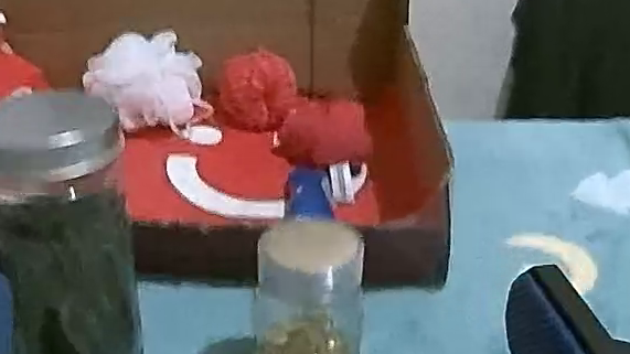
**Question:** Width across the red loofah at pixel (x=258, y=88), please. Use inches. Round it. Tell me briefly.
**Answer:** To fit around the red loofah at pixel (x=258, y=88), the fingers should spread 3 in.

**Question:** Where in the image can you see the small jar?
**Answer:** (x=308, y=320)

**Question:** Find a white loofah and give the pixel.
**Answer:** (x=146, y=77)

